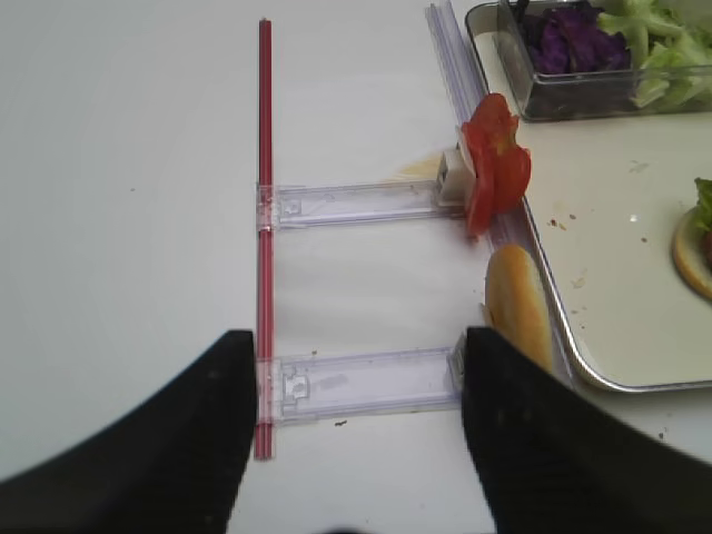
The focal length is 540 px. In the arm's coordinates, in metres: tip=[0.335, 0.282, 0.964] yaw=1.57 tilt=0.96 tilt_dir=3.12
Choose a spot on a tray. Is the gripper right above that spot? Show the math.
Tray: at (612, 189)
Going straight down, the gripper lands at: (345, 506)
Error right in the image ≈ 0.199 m
Error up in the image ≈ 0.215 m
Image right, in the arm's axes = (cos(yaw), sin(yaw)) = (cos(1.57), sin(1.57)) = (0.001, 1.000)
Image up, in the arm's axes = (-sin(yaw), cos(yaw)) = (-1.000, 0.001)
Move = error right × image right + error up × image up = 0.199 × (0.001, 1.000) + 0.215 × (-1.000, 0.001) = (-0.215, 0.199) m
Goal = tip + move = (0.335, 0.282) + (-0.215, 0.199) = (0.120, 0.481) m
Distance to move = √((-0.215)² + 0.199²) = 0.293 m
Lined up (within 0.02 m)? 0.293 ≥ 0.02, so no
